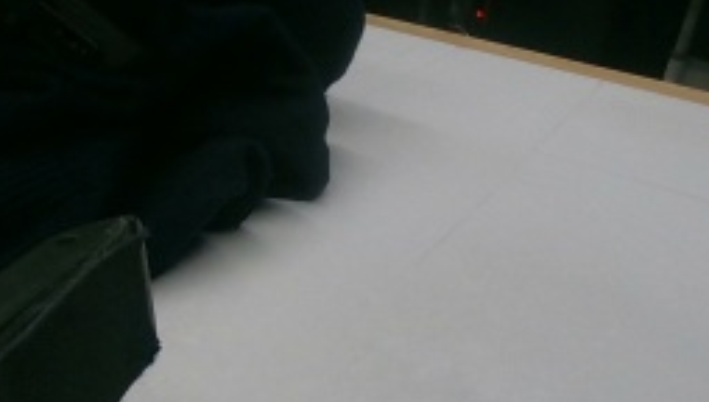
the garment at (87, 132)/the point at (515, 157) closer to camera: the garment at (87, 132)
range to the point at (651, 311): 9 in
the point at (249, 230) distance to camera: 10 in
